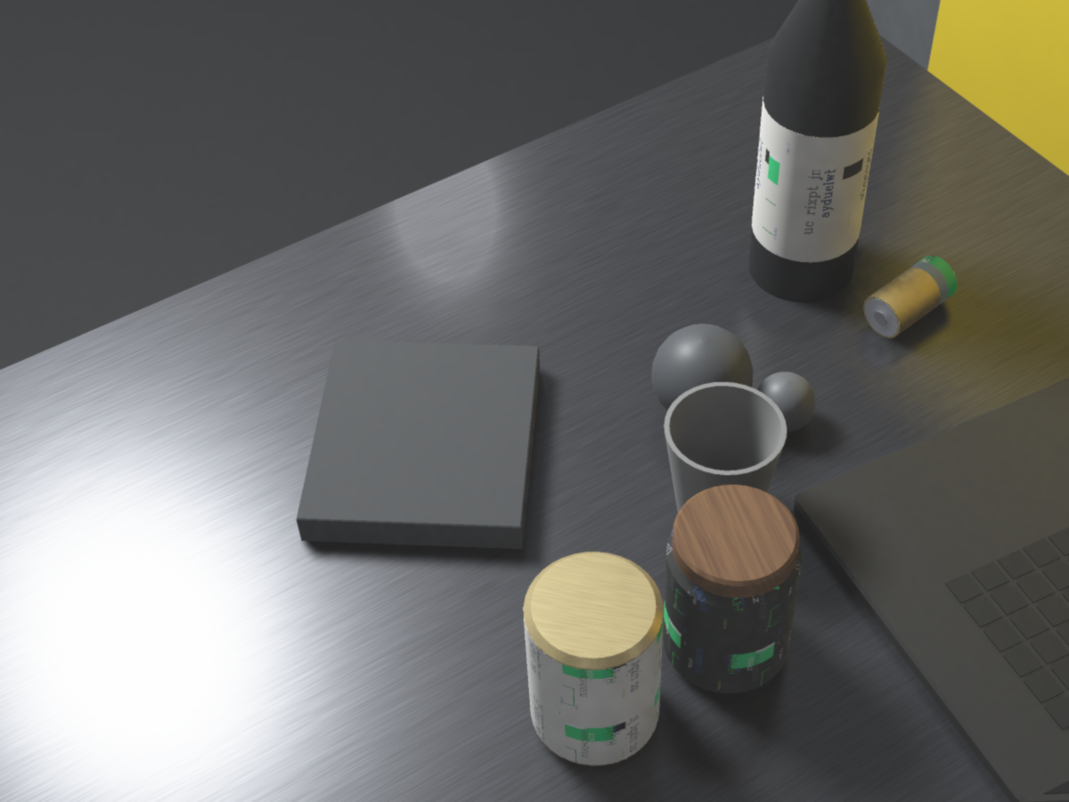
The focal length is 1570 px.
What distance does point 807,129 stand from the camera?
3.314ft

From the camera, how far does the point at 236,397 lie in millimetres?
1084

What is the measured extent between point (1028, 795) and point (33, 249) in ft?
6.894

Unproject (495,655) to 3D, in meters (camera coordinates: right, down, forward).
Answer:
(-0.023, 0.152, 0.939)

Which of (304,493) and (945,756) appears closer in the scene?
(945,756)

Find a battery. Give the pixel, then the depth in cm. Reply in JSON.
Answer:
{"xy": [909, 296], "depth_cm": 108.1}

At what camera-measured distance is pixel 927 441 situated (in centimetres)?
102.0

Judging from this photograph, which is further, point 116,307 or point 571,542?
point 116,307

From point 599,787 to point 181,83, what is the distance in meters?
2.249

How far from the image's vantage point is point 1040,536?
3.174ft

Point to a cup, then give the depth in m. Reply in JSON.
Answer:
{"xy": [722, 438], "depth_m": 0.992}

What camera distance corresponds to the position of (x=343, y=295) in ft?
3.762

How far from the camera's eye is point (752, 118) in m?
1.263

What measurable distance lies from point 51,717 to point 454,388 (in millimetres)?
327

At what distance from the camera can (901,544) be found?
967 millimetres

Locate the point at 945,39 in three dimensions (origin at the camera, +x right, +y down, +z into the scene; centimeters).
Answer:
(38.3, -33.6, 146.5)

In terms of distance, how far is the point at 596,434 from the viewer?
1.050m

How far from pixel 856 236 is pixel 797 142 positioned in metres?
0.111

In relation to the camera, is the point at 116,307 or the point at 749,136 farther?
the point at 116,307
